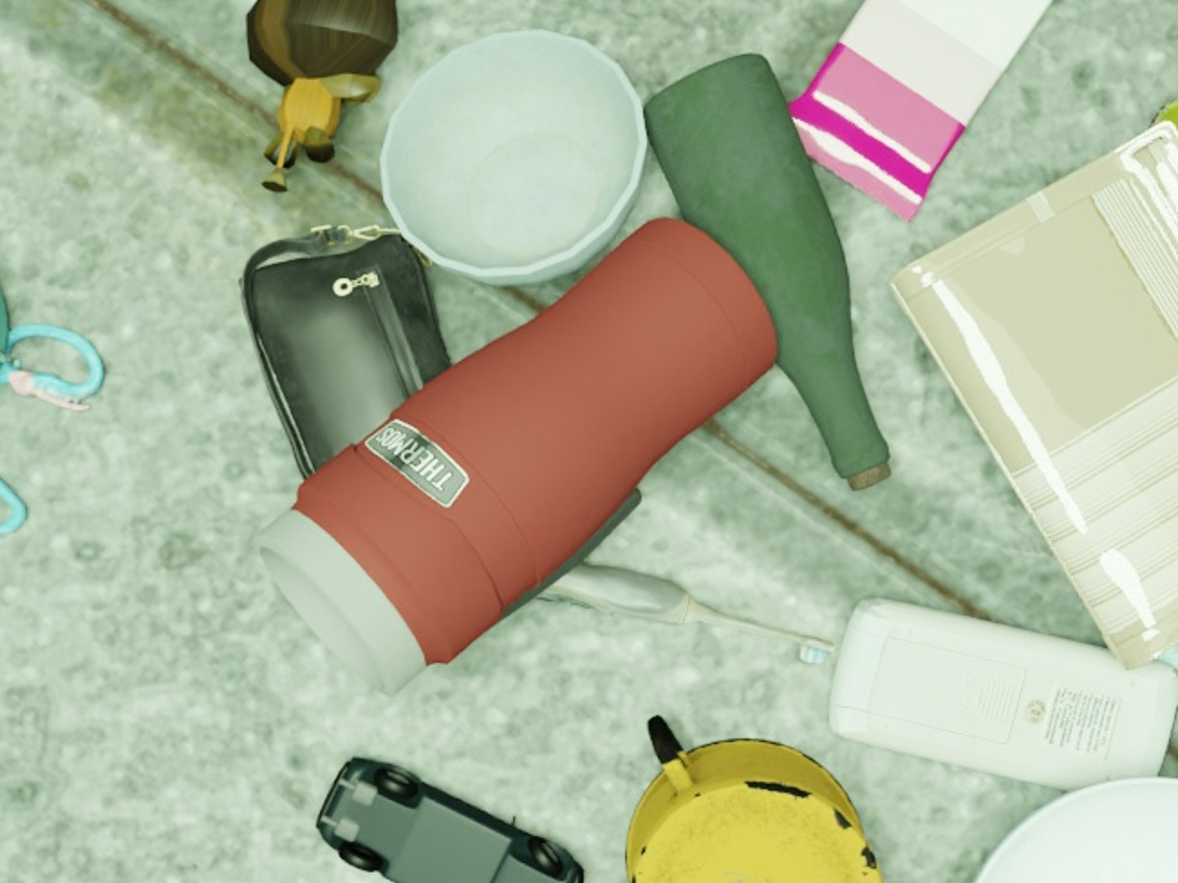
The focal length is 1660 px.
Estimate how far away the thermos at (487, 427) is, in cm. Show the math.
Opposite edges: (306, 624), (749, 280)
Actual span across the line of sight ~ 21.4 cm
Span in the image = sqrt((749 - 306)**2 + (624 - 280)**2) = 561 px
Depth = focal length * actual span / span in the image = 1660 * 21.4 / 561 = 63.3 cm
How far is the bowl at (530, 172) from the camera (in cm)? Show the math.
Opposite edges: (380, 156), (648, 156)
Actual span across the line of sight ~ 10.6 cm
Span in the image = 648 - 380 = 268 px
Depth = focal length * actual span / span in the image = 1660 * 10.6 / 268 = 65.7 cm
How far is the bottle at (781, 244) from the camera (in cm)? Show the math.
Opposite edges: (696, 70), (866, 488)
Actual span across the line of sight ~ 18.0 cm
Span in the image = sqrt((866 - 696)**2 + (488 - 70)**2) = 451 px
Depth = focal length * actual span / span in the image = 1660 * 18.0 / 451 = 66.3 cm
